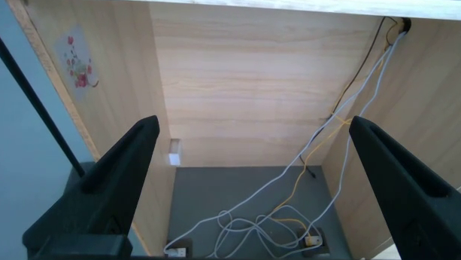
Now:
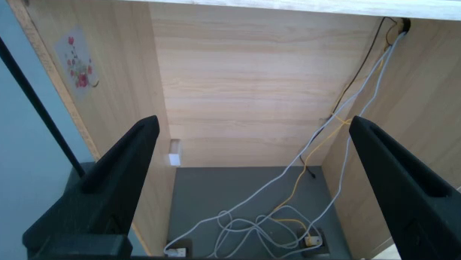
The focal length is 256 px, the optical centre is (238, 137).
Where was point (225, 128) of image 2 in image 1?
[225, 128]
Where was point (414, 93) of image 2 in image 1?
[415, 92]
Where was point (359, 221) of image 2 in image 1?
[359, 221]
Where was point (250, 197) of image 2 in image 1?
[250, 196]
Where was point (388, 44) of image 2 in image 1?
[388, 44]
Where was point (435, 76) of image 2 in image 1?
[435, 76]
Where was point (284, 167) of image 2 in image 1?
[284, 167]
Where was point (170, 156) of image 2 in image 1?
[170, 156]
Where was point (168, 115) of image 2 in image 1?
[168, 115]
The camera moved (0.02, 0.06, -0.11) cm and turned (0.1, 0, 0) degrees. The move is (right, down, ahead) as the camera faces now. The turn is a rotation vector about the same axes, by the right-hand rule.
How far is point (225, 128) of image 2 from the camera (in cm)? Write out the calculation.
Match in image 1: (225, 128)
Lens distortion: small
Without the rotation = (225, 128) rotated by (-0.1, 0, 0) degrees = (225, 128)
Parallax in x = 225 − 225 = 0 px, too small to triangulate
Estimated depth ≈ 100.3 cm
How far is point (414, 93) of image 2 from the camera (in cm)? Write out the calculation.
Match in image 1: (415, 92)
Lens distortion: small
Without the rotation = (415, 92) rotated by (-0.1, 0, 0) degrees = (415, 92)
Parallax in x = 415 − 414 = 1 px, too small to triangulate
Estimated depth ≈ 70.7 cm
